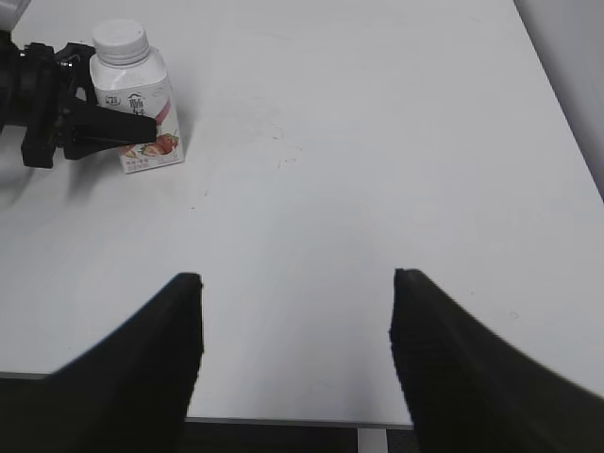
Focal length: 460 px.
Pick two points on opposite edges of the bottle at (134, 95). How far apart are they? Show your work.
Actual size ≈ 13.0 cm
Endpoints: (114, 19), (153, 167)
Size in pixels = √((153 − 114)² + (167 − 19)²) = 153 px
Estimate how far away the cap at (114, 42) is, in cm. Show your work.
Actual size ≈ 3.7 cm
Endpoints: (96, 48), (146, 34)
Size in pixels = √((146 − 96)² + (48 − 34)²) = 52 px
Distance = focal length × actual size / size in pixels = 460 × 3.7 / 52 = 32.7 cm
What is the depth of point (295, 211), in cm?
41.7
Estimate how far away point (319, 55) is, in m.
0.555
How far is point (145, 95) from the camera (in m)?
0.361
